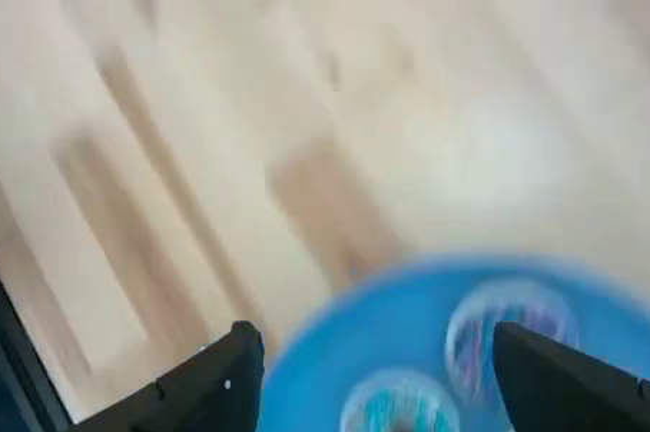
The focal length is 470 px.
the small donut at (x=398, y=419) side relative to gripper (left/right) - Right
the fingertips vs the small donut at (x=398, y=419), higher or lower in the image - Higher
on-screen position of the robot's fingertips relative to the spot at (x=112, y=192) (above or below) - Below
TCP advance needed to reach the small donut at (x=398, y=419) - 57 mm
